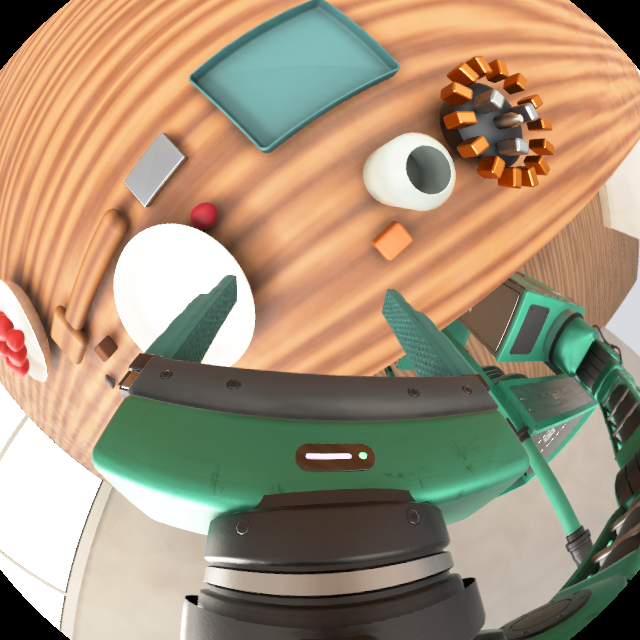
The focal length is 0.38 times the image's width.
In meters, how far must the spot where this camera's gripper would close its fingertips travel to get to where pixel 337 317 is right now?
0.105

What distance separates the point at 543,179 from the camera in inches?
8.30

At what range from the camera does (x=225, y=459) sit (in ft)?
0.153

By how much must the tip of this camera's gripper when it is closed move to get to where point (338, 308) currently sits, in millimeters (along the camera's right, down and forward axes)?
(30, 8, 94)

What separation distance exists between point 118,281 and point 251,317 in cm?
17.8

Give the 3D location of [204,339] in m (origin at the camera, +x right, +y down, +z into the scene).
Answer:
(-0.067, 0.011, 0.130)

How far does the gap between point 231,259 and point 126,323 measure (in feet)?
0.590

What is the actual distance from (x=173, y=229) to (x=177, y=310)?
11.6 centimetres

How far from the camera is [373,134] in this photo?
0.667ft

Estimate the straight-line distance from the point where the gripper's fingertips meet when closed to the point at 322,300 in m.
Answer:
0.088

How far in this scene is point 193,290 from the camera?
27.1 centimetres

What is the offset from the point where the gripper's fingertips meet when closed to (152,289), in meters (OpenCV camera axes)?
(-0.210, -0.017, 0.057)

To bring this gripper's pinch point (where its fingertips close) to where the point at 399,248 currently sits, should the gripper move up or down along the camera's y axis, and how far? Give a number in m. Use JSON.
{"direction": "up", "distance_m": 0.055}

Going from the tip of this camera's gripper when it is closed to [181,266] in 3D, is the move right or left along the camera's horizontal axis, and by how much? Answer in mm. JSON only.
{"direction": "left", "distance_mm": 159}

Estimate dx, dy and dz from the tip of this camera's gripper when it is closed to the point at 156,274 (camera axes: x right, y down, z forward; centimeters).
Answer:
(-19.9, -3.5, 4.9)

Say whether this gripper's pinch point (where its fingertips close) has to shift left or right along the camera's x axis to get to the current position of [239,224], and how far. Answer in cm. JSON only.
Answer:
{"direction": "left", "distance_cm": 8.2}

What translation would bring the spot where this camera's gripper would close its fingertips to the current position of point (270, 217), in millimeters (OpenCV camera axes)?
(-47, -88, 37)

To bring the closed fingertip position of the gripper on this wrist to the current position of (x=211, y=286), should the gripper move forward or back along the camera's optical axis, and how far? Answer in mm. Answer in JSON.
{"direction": "forward", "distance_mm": 64}

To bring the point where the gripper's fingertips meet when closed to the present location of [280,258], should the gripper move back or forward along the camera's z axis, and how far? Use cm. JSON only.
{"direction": "forward", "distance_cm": 6.0}

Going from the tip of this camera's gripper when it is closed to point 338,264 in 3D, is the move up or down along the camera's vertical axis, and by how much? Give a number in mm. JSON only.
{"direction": "up", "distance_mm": 41}
